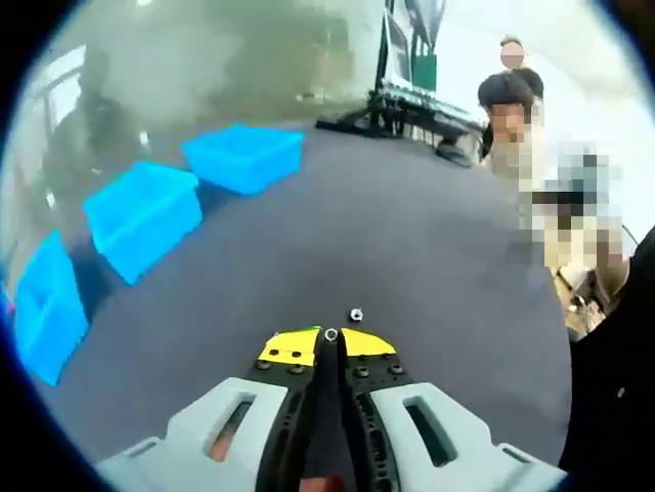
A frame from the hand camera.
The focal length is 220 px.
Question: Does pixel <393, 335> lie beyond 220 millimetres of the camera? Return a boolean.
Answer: False

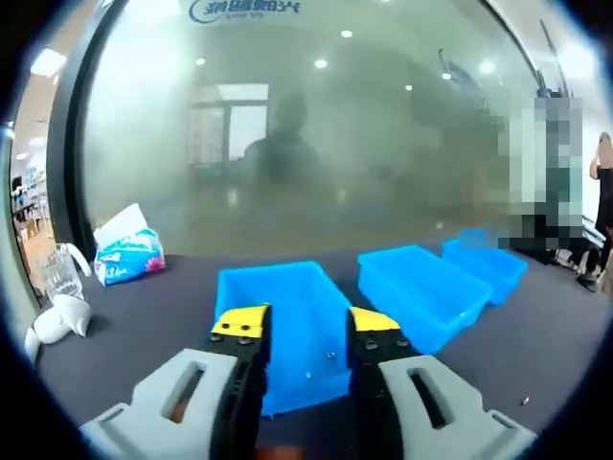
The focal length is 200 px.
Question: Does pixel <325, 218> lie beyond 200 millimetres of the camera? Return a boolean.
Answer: True

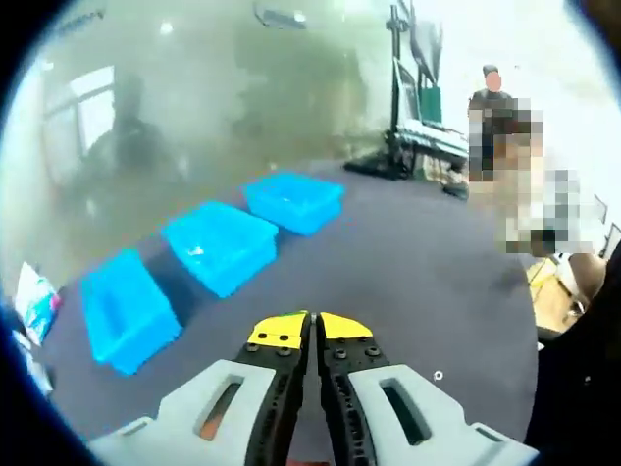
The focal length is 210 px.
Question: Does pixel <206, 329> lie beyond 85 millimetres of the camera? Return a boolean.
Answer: True

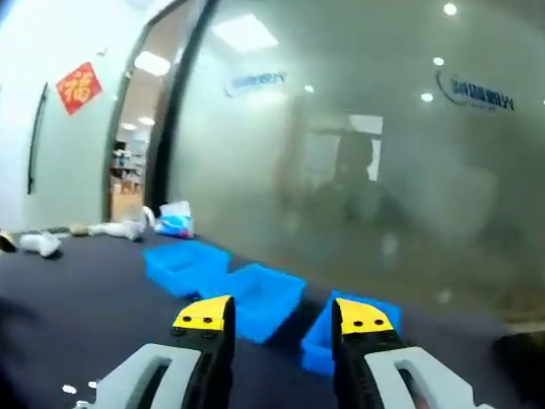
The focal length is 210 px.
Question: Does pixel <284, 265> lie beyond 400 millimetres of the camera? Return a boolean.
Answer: True

